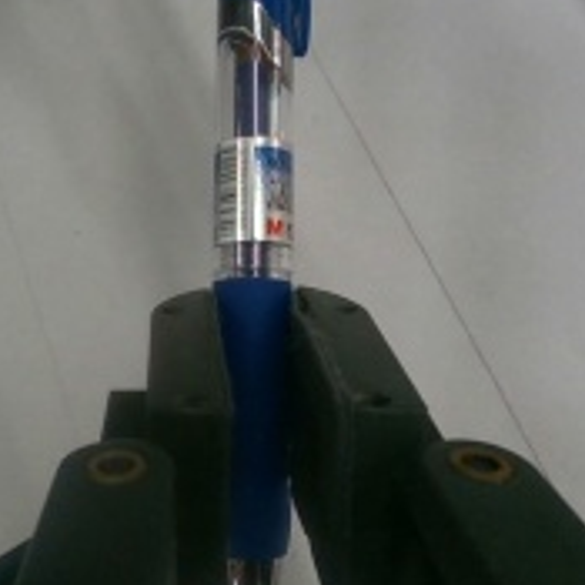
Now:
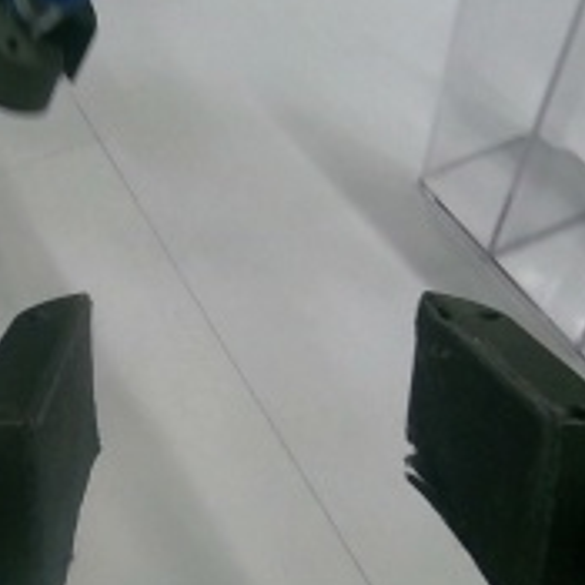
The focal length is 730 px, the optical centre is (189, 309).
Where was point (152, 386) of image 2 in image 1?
hidden
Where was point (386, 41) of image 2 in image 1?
out of view
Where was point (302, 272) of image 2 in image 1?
[482, 68]
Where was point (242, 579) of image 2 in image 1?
hidden
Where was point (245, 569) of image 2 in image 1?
hidden
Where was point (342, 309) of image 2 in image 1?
[534, 121]
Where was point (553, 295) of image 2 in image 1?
out of view
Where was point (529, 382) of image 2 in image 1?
on the gripper
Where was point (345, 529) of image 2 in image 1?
[520, 407]
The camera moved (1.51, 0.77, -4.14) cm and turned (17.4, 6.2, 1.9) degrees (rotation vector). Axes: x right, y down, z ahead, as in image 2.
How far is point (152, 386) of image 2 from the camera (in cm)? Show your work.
Match in image 1: hidden, so can't triangulate
Estimated depth ≈ 22.2 cm
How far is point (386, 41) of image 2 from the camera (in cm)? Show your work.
Match in image 1: out of view, so can't triangulate
Estimated depth ≈ 31.2 cm
